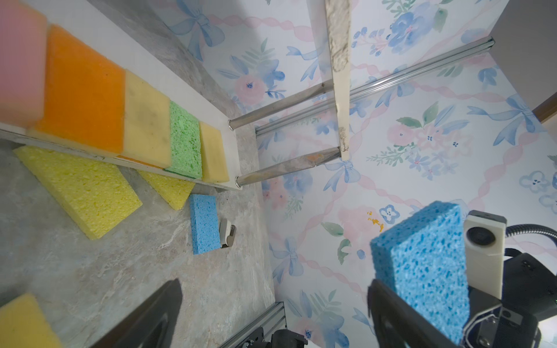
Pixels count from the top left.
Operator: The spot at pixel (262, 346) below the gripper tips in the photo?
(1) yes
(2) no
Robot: 1
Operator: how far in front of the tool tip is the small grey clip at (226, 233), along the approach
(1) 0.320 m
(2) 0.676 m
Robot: 1
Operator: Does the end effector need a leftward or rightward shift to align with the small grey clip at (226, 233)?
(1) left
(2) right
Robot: 1
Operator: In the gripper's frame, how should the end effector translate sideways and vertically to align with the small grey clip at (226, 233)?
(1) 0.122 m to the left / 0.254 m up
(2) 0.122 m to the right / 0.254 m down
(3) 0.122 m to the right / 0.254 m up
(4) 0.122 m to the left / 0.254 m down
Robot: 4
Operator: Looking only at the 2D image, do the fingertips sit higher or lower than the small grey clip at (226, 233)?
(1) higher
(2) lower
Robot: 2
